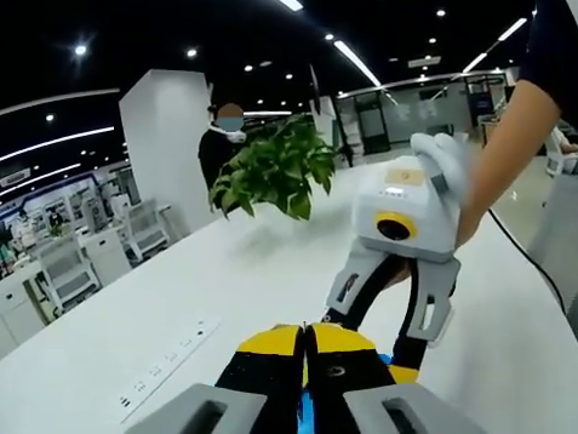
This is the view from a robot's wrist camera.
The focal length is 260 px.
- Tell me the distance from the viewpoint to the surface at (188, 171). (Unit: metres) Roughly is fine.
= 3.16
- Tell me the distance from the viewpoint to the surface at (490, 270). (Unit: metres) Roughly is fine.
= 0.34
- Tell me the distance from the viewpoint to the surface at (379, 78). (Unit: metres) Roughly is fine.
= 5.00
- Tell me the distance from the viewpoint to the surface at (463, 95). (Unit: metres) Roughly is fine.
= 4.37
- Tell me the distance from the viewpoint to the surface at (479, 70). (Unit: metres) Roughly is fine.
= 4.04
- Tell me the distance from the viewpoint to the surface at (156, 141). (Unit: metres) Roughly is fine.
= 2.94
